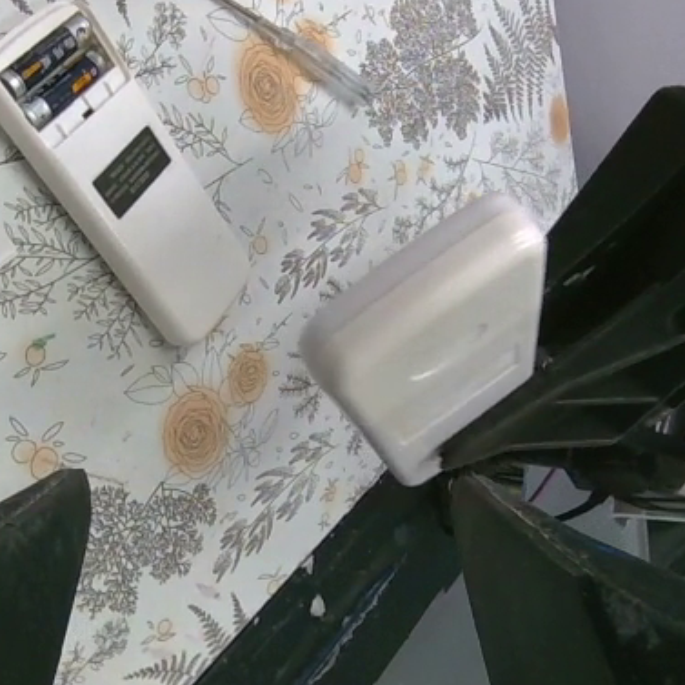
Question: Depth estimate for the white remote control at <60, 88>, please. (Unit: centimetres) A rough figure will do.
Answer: That's 25 cm.

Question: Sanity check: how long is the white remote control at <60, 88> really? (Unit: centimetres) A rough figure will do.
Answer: I'd say 13 cm.

